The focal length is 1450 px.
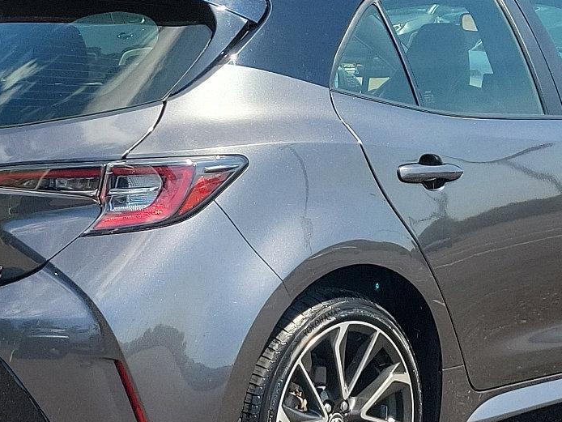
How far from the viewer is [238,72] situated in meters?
3.83

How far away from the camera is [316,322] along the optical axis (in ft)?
12.4

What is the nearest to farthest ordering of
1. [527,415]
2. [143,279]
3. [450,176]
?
[143,279], [450,176], [527,415]

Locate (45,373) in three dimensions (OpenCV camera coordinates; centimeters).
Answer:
(-56, 39, 348)

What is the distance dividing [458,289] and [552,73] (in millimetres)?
901

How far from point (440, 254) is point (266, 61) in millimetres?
733

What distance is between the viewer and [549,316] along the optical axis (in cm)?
444

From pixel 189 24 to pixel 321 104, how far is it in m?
0.42

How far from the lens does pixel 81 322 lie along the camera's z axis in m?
3.46

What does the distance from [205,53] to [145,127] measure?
316 millimetres

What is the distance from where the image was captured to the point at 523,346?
14.4ft

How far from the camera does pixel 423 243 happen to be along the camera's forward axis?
401 cm

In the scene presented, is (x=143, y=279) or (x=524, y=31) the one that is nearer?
(x=143, y=279)

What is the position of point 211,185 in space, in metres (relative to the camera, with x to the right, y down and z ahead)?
(-0.17, -0.06, 3.62)

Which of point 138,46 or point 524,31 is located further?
point 524,31

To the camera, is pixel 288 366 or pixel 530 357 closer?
pixel 288 366

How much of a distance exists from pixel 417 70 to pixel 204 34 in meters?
0.73

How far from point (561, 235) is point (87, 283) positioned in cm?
161

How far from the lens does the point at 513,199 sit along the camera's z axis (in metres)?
4.26

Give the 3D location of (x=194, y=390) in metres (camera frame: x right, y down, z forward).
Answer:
(-0.21, 0.44, 3.55)

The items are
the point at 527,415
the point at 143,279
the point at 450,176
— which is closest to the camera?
the point at 143,279

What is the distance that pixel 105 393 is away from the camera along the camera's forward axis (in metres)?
3.49

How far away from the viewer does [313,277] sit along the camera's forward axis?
12.3 feet
